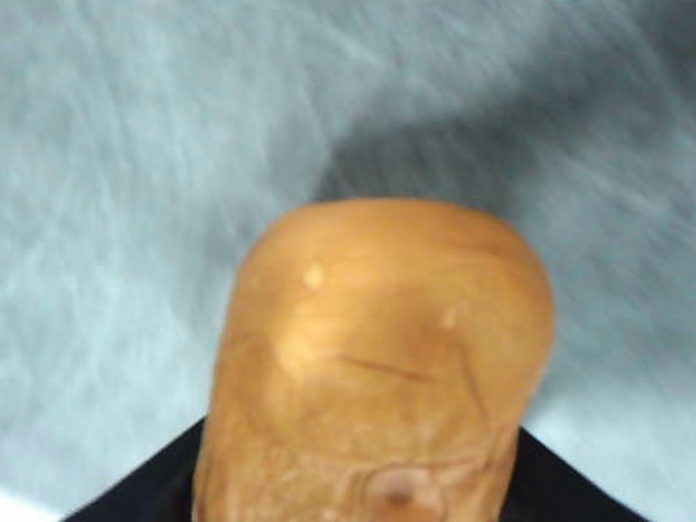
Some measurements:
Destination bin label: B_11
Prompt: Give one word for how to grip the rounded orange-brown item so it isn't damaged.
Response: Gently

Prompt: Estimate the camera's range to the potato at pixel <383, 362>. (Unit: m)
Response: approx. 0.077 m

Prompt: How far is pixel <499, 146> beyond pixel <203, 507> as seen from the camera? (Unit: m)
Response: approx. 0.021 m

Prompt: Calculate the distance from pixel <203, 507> to the potato at pixel <383, 362>. (Unit: m)
Response: approx. 0.033 m

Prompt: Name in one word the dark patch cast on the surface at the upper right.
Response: Shadow

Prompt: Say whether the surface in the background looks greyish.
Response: Yes, it looks greyish.

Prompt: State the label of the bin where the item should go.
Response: The item should go in bin B_11.

